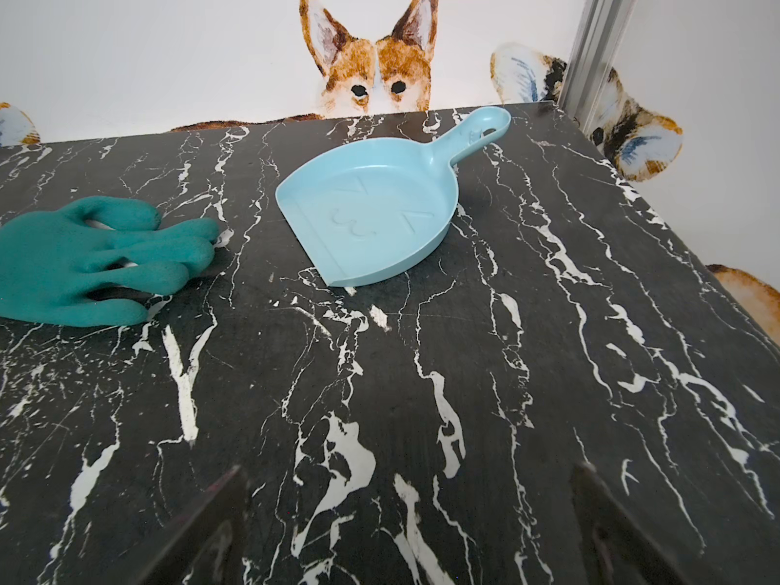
In the photo, the glove seen at column 45, row 261 is found to the left of the gripper.
In the pointing direction, the distance still to close between the jaws and the glove seen at column 45, row 261 is 139 millimeters.
On the wrist cam picture, the glove seen at column 45, row 261 is away from where the fingers aim, vertically, by 11 millimeters up.
